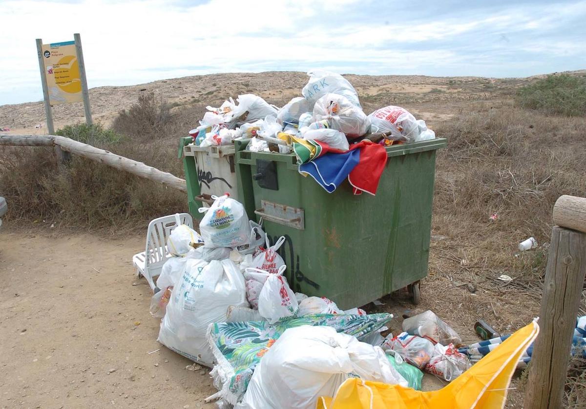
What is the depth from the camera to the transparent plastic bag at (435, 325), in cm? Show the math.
Edge pixels: (403, 321), (461, 341)
Actual size across the view ≈ 41.4 cm
Apparent size = √((461 - 403)² + (341 - 321)²) = 61 px
Focal length ≈ 440 px
Depth = focal length · actual size / apparent size = 440 · 41.4 / 61 = 298.6 cm
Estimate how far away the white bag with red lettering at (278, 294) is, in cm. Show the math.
Edge pixels: (270, 274), (286, 317)
Actual size across the view ≈ 28.8 cm
Apparent size = √((286 - 270)² + (317 - 274)²) = 46 px
Depth = focal length · actual size / apparent size = 440 · 28.8 / 46 = 275.5 cm
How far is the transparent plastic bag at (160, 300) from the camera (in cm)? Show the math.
Edge pixels: (168, 287), (159, 318)
Actual size across the view ≈ 25.4 cm
Apparent size = √((168 - 159)² + (318 - 287)²) = 32 px
Depth = focal length · actual size / apparent size = 440 · 25.4 / 32 = 349.2 cm
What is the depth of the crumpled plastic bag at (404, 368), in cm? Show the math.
Edge pixels: (390, 350), (420, 390)
Actual size across the view ≈ 28.9 cm
Apparent size = √((420 - 390)² + (390 - 350)²) = 50 px
Depth = focal length · actual size / apparent size = 440 · 28.9 / 50 = 254.3 cm
